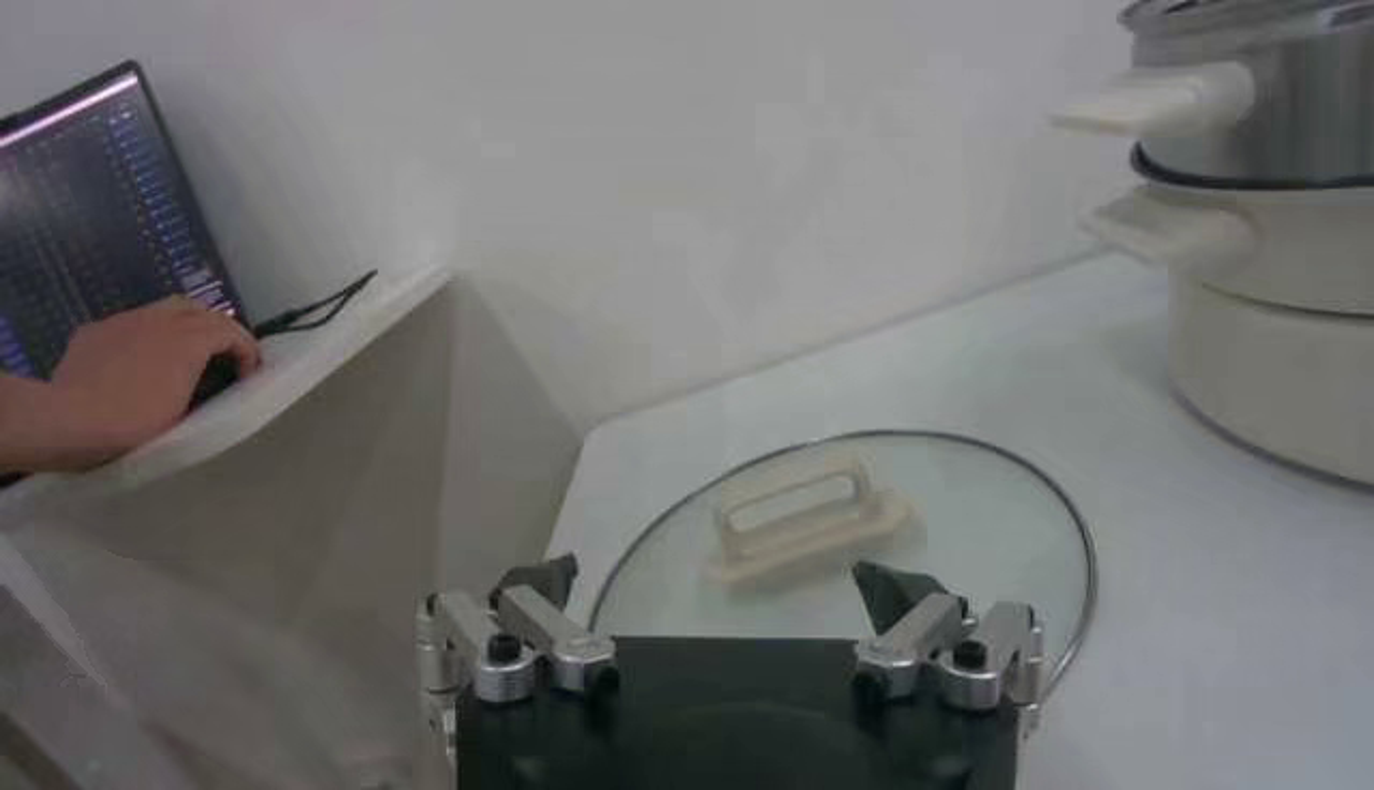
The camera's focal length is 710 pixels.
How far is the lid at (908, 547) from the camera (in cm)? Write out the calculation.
Real size ≈ 27.4 cm
Endpoints: (656, 521), (1093, 567)
Apparent size = √((1093 − 656)² + (567 − 521)²) = 439 px
Distance from the camera = focal length × real size ÷ apparent size = 710 × 27.4 ÷ 439 = 44.3 cm
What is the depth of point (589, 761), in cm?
12.5
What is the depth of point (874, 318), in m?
0.666
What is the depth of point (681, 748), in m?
0.128
